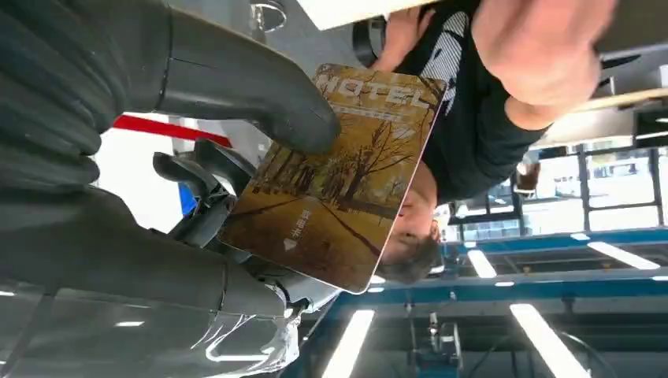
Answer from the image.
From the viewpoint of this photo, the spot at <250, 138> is 54.7 in away.
